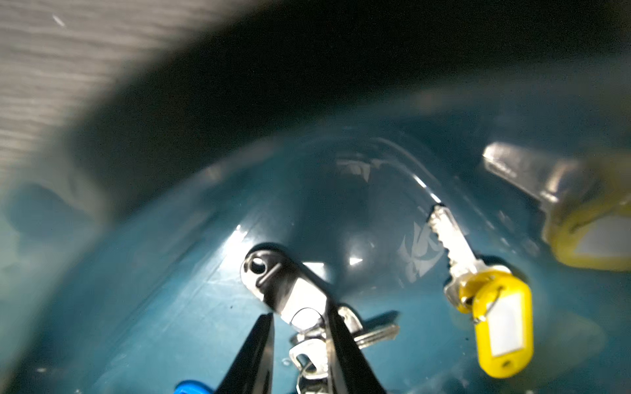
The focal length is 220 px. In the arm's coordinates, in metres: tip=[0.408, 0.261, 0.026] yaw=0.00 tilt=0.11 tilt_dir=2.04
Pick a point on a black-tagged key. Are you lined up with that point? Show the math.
Black-tagged key: at (273, 276)
Spot straight below the gripper: (309, 312)
Error right in the image ≈ -0.016 m
Error up in the image ≈ 0.016 m
Image right, in the arm's axes = (cos(yaw), sin(yaw)) = (cos(0.00), sin(0.00)) = (1.000, 0.000)
Image up, in the arm's axes = (-sin(yaw), cos(yaw)) = (0.000, 1.000)
Move = error right × image right + error up × image up = -0.016 × (1.000, 0.000) + 0.016 × (0.000, 1.000) = (-0.016, 0.016) m
Goal = tip + move = (0.408, 0.261) + (-0.016, 0.016) = (0.392, 0.277) m
Length of the move = √((-0.016)² + 0.016²) = 0.023 m
Lined up (within 0.02 m)? 0.023 ≥ 0.02, so no
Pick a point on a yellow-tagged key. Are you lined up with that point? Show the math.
Yellow-tagged key: at (498, 324)
Spot straight below the gripper: (309, 312)
Error right in the image ≈ 0.079 m
Error up in the image ≈ 0.002 m
Image right, in the arm's axes = (cos(yaw), sin(yaw)) = (cos(0.00), sin(0.00)) = (1.000, 0.000)
Image up, in the arm's axes = (-sin(yaw), cos(yaw)) = (0.000, 1.000)
Move = error right × image right + error up × image up = 0.079 × (1.000, 0.000) + 0.002 × (0.000, 1.000) = (0.079, 0.002) m
Goal = tip + move = (0.408, 0.261) + (0.079, 0.002) = (0.487, 0.263) m
Length of the move = √(0.079² + 0.002²) = 0.079 m
Lined up (within 0.02 m)? 0.079 ≥ 0.02, so no
